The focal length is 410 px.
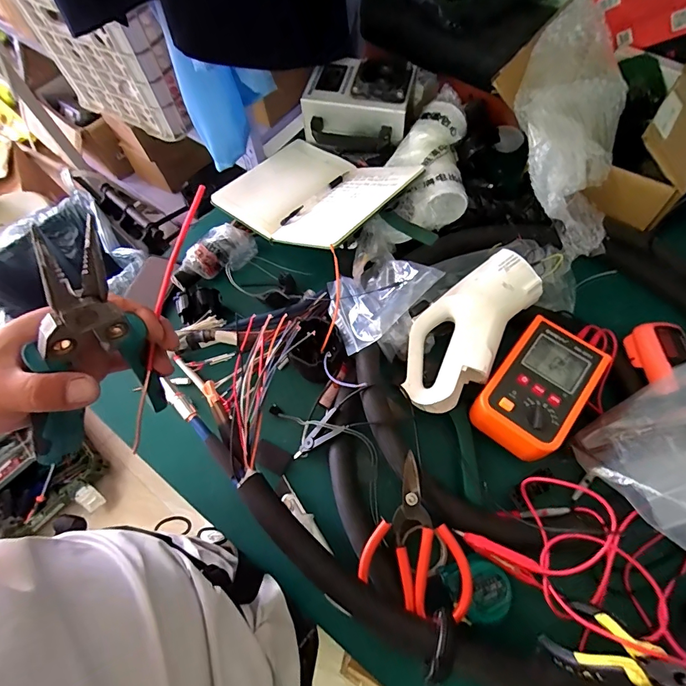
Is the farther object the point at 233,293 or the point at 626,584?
the point at 233,293

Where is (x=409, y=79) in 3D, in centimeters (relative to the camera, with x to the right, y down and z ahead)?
(10.9, -43.1, 67.1)

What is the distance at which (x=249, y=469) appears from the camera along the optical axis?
1.458ft

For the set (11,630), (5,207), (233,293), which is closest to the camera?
(11,630)

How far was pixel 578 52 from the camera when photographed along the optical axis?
0.582 metres

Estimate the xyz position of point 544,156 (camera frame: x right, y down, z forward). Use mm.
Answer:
(249, -230, 506)

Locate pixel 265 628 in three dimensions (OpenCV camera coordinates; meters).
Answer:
(-0.076, 0.279, 0.402)

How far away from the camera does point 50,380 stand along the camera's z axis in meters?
0.236

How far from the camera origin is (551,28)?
1.958 ft

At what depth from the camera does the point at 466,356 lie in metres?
0.496

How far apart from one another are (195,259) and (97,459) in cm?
96.1

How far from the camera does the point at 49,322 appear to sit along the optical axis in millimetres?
230

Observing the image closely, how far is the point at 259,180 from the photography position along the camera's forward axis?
70.0 centimetres

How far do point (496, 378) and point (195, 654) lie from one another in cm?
39.6

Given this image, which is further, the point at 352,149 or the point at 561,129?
the point at 352,149

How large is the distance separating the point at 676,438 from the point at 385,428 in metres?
0.325

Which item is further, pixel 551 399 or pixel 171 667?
pixel 551 399

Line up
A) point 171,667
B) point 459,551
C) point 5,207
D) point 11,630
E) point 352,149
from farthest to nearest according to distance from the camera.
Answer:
point 5,207 → point 352,149 → point 459,551 → point 171,667 → point 11,630

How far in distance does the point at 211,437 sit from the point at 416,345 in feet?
0.919

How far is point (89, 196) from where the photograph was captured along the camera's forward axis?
1.161 metres

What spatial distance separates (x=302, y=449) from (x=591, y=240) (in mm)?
484

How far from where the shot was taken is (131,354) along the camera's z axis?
0.289 m

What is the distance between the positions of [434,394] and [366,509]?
0.164 meters
